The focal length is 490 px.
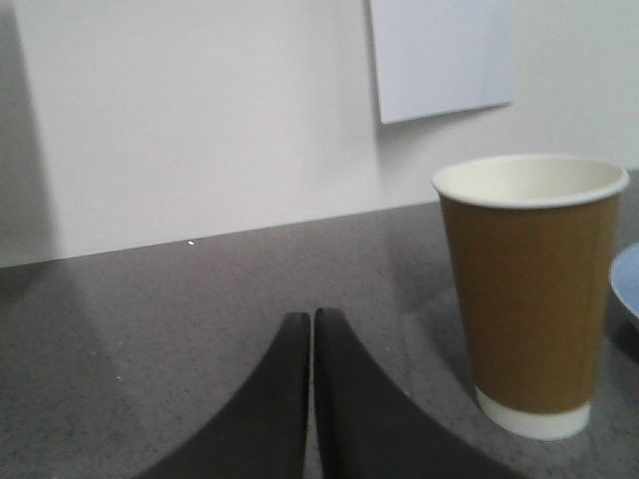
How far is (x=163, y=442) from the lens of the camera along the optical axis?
0.284 m

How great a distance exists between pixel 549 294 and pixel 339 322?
15.5 cm

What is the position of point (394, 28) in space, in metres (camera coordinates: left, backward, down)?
(-0.094, -0.533, -0.204)

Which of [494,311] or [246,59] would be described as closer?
[494,311]

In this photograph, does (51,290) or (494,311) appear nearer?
(494,311)

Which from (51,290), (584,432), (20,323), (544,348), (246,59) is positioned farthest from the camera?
(246,59)

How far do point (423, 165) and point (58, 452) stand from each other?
0.511 m

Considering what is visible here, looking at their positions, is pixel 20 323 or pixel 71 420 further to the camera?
pixel 20 323

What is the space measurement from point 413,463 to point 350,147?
0.591 meters

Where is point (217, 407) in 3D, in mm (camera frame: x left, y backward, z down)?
(56, -308, 117)

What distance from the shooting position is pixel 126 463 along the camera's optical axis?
0.271 metres

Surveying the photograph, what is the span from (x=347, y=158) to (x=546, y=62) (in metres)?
0.275

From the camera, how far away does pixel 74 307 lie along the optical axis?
480 millimetres

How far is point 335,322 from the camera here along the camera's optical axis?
0.352 ft

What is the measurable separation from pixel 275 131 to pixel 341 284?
253 millimetres

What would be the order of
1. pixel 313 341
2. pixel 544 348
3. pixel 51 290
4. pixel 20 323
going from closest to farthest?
pixel 313 341 < pixel 544 348 < pixel 20 323 < pixel 51 290

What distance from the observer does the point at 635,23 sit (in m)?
0.618

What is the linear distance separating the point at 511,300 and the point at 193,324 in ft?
0.882

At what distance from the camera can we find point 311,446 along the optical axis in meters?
0.271

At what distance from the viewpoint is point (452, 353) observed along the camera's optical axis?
337mm

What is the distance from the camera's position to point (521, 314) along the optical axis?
0.764 feet

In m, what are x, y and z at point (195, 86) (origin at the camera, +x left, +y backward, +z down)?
(0.137, -0.607, -0.162)

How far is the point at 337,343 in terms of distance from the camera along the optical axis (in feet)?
0.319
